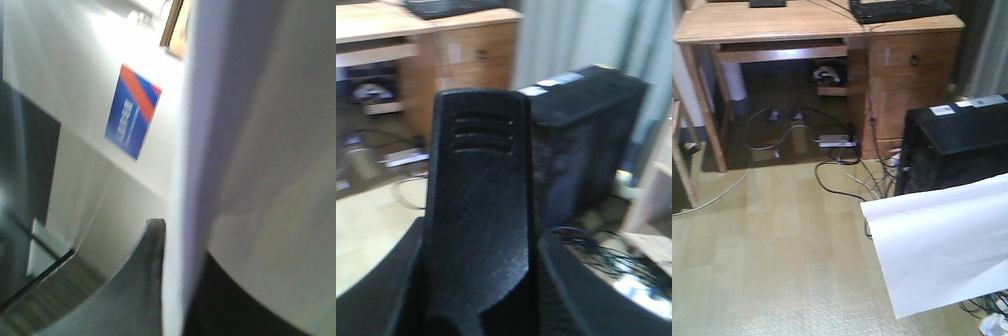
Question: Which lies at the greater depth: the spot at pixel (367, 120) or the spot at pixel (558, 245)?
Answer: the spot at pixel (367, 120)

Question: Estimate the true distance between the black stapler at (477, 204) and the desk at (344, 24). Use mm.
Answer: approx. 1334 mm

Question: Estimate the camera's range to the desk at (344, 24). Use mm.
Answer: approx. 1194 mm

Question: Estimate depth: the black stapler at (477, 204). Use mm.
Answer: approx. 106 mm

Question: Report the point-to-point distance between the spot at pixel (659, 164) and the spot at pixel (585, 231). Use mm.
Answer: approx. 489 mm

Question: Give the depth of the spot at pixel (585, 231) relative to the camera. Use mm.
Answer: approx. 1464 mm

